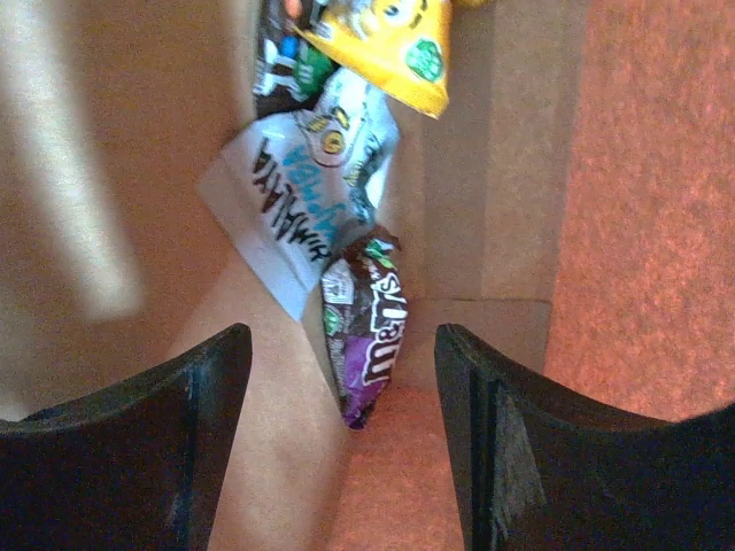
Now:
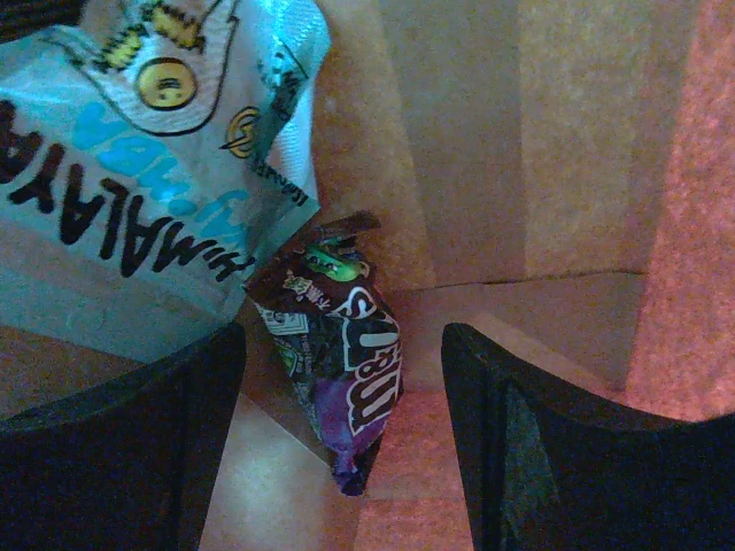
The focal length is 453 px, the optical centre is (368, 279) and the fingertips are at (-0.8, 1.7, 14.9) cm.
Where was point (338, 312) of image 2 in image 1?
[379, 284]
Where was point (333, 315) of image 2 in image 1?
[375, 286]
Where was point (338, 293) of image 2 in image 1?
[382, 272]
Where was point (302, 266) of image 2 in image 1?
[365, 253]
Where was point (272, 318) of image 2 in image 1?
[330, 291]
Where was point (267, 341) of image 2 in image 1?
[322, 307]
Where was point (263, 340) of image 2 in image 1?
[320, 305]
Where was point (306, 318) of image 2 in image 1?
[352, 293]
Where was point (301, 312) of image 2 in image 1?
[352, 287]
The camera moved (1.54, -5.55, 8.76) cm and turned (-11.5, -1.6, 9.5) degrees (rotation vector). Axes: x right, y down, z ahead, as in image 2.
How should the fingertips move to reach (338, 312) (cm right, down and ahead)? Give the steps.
Same point in image 1: (379, 284)
Lens distortion: small
With the camera's turn undone = (379, 284) rotated by (11.5, 1.6, -9.5) degrees = (385, 189)
Disparity in y = 189 - 312 = -123 px
Pixels from centre = 189 - 279 = -90 px
Depth = (focal length * move down - pixels from centre * move ahead) / disparity = (453 * (-5.55) - (-90) * 8.76) / (-123) = (-2514.15 - (-788.4)) / (-123) = -1725.75 / (-123) = 14.0 cm
Right of the camera = (x - centre x) * depth / focal length = (338 - 368) * 14.0 / 453 = -0.9 cm
Down from the camera = (y - centre y) * depth / focal length = (312 - 279) * 14.0 / 453 = 1.0 cm
From the fingertips = (right, down, depth) - fingertips = (-0.9, 1.0, 14.0) - (-0.8, 1.7, 14.9) = (-0.1, -0.7, -0.9) cm
Between the fingers? maybe
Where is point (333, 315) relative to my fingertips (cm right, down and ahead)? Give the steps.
Same point in image 1: (375, 286)
Lens distortion: small
With the camera's turn undone = (375, 286) rotated by (11.5, 1.6, -9.5) degrees = (381, 192)
Disparity in y = 192 - 315 = -123 px
Pixels from centre = 192 - 279 = -87 px
Depth = (focal length * move down - pixels from centre * move ahead) / disparity = (453 * (-5.55) - (-87) * 8.76) / (-123) = (-2514.15 - (-762.12)) / (-123) = -1752.03 / (-123) = 14.2 cm
Right of the camera = (x - centre x) * depth / focal length = (333 - 368) * 14.2 / 453 = -1.1 cm
Down from the camera = (y - centre y) * depth / focal length = (315 - 279) * 14.2 / 453 = 1.1 cm
From the fingertips = (right, down, depth) - fingertips = (-1.1, 1.1, 14.2) - (-0.8, 1.7, 14.9) = (-0.3, -0.6, -0.7) cm
Between the fingers? yes
